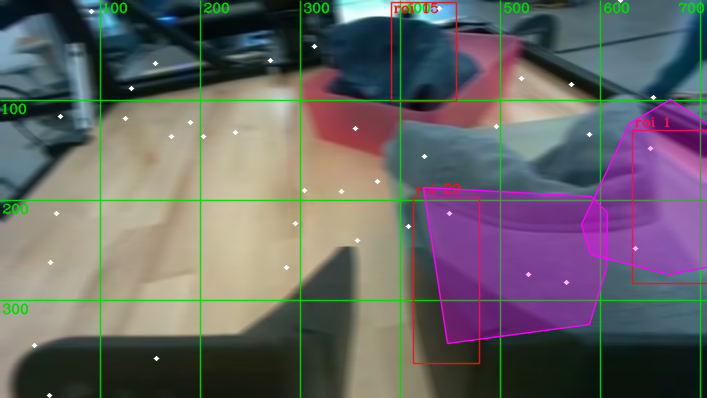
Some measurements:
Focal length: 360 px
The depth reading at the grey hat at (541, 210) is 179 millimeters.
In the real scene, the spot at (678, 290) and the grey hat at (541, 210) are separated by 61 millimeters, point to point.
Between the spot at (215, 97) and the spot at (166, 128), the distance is 114 millimeters.
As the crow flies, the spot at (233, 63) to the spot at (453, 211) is 621 millimeters.
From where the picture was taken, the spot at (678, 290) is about 146 millimeters away.
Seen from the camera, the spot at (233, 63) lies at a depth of 687 millimeters.
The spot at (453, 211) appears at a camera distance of 207 millimeters.
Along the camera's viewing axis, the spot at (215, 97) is 620 millimeters out.
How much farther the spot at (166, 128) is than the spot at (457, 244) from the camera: 347 millimeters.
